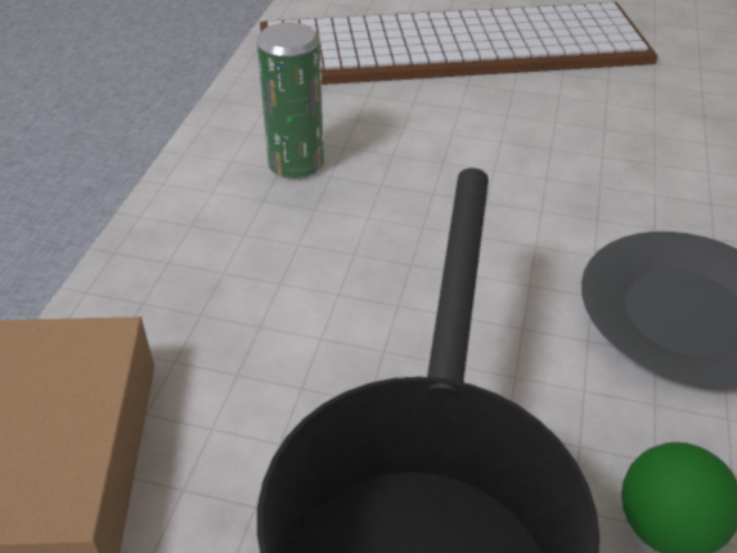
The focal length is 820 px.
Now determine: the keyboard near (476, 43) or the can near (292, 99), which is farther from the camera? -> the keyboard
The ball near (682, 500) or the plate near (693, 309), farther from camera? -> the plate
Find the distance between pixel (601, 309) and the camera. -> roughly 0.624 m
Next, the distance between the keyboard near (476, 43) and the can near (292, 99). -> roughly 0.307 m
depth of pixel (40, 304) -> roughly 1.510 m
